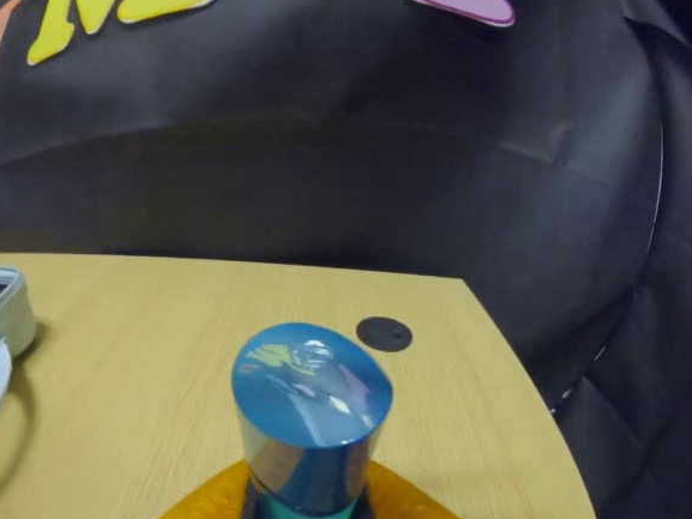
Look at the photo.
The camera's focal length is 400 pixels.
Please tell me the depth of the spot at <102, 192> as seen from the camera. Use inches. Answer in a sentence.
From the lens, the spot at <102, 192> is about 20.5 in away.
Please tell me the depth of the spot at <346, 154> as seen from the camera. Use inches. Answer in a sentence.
From the lens, the spot at <346, 154> is about 20.8 in away.
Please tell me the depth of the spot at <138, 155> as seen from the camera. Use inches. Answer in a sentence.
From the lens, the spot at <138, 155> is about 19.8 in away.
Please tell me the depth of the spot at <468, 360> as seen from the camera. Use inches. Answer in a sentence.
From the lens, the spot at <468, 360> is about 14.8 in away.
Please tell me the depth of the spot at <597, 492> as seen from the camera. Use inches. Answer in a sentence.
From the lens, the spot at <597, 492> is about 22.6 in away.
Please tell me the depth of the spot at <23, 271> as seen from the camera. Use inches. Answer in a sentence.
From the lens, the spot at <23, 271> is about 17.7 in away.
